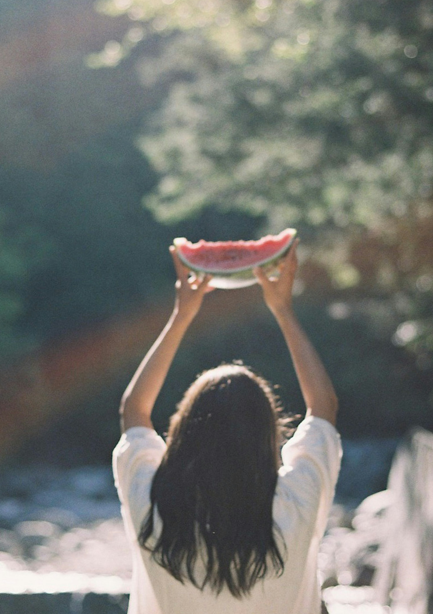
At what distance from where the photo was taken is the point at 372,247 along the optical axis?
40.3 ft

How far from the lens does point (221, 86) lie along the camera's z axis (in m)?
11.9

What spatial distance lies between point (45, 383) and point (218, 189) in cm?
1214

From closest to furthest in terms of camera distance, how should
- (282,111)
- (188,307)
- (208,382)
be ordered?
(208,382)
(188,307)
(282,111)

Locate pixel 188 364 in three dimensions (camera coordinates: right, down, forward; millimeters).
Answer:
(-802, 1633, 22917)

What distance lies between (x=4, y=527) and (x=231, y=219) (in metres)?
14.4

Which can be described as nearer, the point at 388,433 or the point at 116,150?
the point at 388,433

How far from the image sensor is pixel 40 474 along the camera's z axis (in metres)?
17.9

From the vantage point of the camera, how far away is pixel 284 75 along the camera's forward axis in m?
10.8

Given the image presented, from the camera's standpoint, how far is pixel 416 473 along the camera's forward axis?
6.31 meters

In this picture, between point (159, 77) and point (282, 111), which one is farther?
point (159, 77)

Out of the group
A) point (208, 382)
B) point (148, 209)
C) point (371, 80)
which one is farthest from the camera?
point (148, 209)

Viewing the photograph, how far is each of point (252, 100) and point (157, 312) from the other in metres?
13.8

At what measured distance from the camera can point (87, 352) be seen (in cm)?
2324

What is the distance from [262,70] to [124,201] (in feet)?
46.3

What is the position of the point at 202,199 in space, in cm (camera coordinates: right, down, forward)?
(-20, -157, 1173)

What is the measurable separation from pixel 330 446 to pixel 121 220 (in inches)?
920

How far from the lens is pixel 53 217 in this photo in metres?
23.9

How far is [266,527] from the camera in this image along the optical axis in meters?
1.79

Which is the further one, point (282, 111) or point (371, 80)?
point (282, 111)

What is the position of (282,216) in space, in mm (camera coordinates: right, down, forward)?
(927, -1280, 11368)

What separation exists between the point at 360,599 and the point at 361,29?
217 inches

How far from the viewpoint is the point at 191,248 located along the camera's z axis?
110 inches
